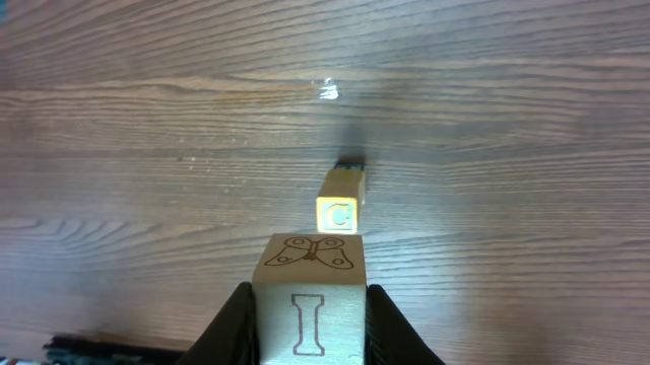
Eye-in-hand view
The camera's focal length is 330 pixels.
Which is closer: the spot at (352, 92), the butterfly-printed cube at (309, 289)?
butterfly-printed cube at (309, 289)

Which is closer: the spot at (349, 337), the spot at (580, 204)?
spot at (349, 337)

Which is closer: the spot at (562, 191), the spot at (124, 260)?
spot at (562, 191)

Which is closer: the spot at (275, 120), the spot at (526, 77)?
spot at (526, 77)

